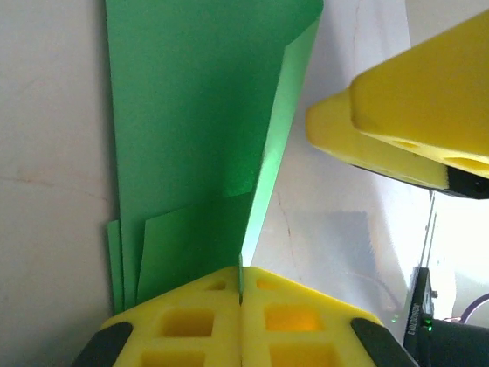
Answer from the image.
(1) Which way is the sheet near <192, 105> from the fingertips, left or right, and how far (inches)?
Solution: Left by 0.5 inches
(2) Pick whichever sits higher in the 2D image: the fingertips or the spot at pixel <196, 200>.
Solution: The spot at pixel <196, 200>
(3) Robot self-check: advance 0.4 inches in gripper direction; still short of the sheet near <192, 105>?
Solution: Yep
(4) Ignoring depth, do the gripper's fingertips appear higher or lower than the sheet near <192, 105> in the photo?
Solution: Lower
